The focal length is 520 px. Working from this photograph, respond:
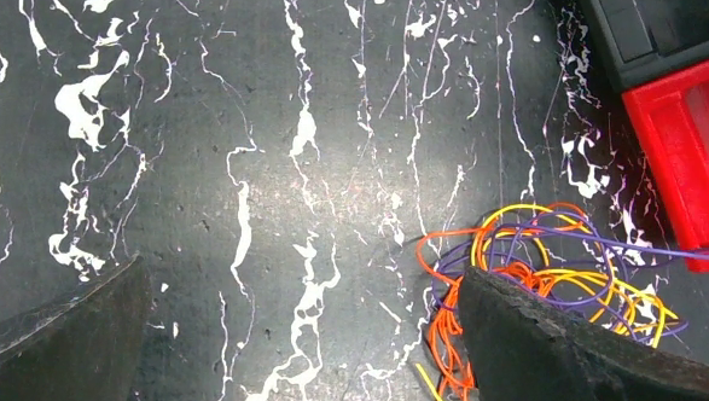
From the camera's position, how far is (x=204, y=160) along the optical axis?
0.291 metres

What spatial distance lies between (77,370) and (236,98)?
0.728ft

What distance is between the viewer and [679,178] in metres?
0.319

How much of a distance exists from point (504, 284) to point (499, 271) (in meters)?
0.214

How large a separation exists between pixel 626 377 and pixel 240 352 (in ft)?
0.804

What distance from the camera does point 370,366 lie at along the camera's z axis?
0.306 meters

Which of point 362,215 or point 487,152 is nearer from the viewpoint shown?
point 362,215

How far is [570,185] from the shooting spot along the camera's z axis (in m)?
0.351

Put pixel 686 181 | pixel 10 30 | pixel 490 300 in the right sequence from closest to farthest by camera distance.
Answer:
1. pixel 490 300
2. pixel 10 30
3. pixel 686 181

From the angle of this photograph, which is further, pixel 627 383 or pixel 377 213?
pixel 377 213

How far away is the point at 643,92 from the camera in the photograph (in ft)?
1.029

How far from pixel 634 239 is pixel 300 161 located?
0.750 ft

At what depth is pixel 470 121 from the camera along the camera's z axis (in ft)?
1.103

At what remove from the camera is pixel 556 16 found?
0.359 meters

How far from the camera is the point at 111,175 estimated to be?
277 mm

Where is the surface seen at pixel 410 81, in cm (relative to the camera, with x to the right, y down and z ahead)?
(3.3, -7.3, 32.8)

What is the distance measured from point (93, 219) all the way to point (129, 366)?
17.2cm

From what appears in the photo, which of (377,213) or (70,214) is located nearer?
(70,214)

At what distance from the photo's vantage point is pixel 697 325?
1.204ft

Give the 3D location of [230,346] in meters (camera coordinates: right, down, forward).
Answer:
(-0.070, 0.082, 0.287)

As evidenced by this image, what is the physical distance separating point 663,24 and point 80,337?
35.2 cm

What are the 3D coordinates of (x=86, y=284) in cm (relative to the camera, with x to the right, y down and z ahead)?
(-6.0, 1.9, 11.2)

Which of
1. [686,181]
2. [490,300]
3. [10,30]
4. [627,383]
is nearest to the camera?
[627,383]
